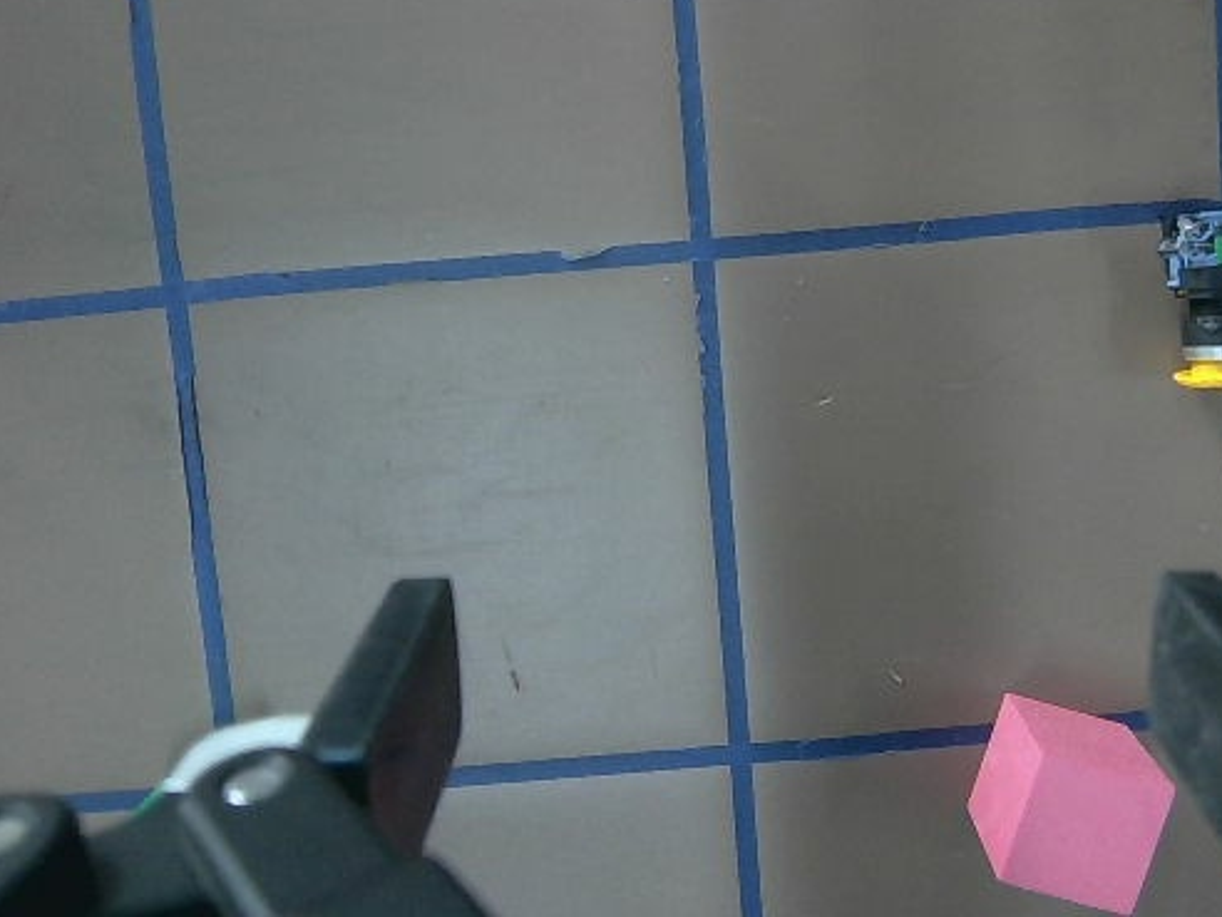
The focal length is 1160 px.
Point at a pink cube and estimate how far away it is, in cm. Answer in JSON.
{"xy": [1074, 798], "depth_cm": 47.7}
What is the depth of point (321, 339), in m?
0.524
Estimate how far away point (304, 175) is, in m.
0.516
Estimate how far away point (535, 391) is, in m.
0.527
